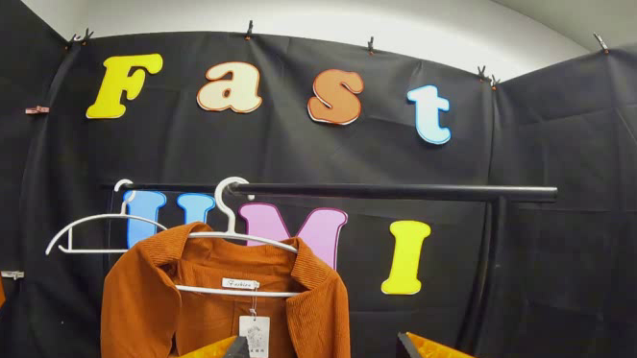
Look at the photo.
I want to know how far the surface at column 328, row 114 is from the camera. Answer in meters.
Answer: 1.124 meters or so.
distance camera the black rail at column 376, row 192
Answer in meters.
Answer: 0.340 meters, roughly.
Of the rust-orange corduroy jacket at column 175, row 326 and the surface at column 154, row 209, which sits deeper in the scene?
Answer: My answer is the surface at column 154, row 209.
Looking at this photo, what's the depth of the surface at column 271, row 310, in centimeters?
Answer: The camera is 45.0 centimeters from the surface at column 271, row 310.
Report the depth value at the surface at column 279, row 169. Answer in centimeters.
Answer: Depth: 103.9 centimeters.
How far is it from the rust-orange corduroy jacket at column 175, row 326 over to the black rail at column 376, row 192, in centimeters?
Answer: Straight line: 35.9 centimeters.
